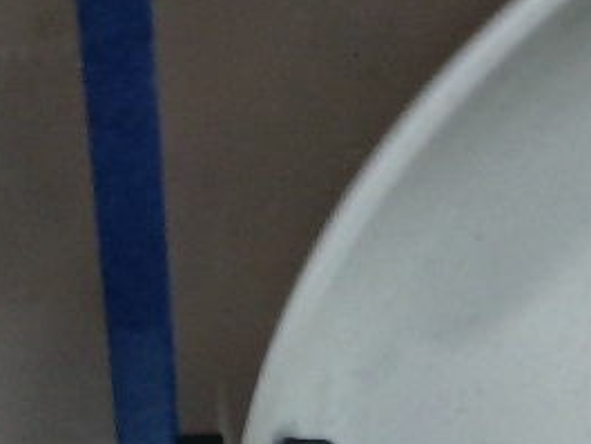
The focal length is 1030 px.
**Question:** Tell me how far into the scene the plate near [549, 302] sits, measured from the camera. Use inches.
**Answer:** 7.0

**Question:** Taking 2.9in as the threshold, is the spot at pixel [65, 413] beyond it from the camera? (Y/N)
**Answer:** Y

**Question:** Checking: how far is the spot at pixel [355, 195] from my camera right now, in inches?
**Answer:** 6.3

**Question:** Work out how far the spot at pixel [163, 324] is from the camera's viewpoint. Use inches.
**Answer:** 6.4

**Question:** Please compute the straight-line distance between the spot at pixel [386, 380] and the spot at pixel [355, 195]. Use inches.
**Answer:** 1.4

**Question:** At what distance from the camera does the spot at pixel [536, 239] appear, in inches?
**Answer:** 6.8

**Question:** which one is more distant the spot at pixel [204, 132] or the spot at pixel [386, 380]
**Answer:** spot at pixel [386, 380]

